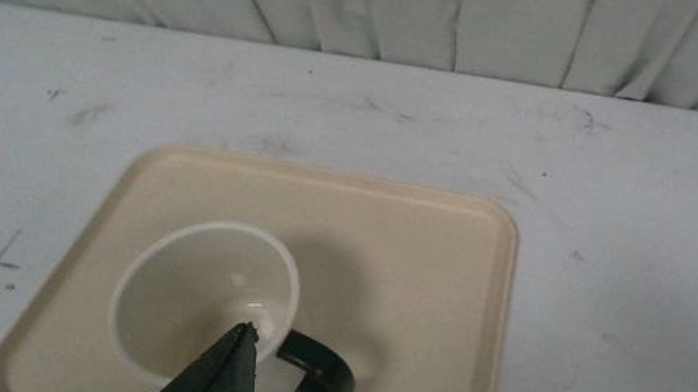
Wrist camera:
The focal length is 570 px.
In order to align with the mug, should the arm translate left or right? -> Left
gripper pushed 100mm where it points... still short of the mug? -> Yes
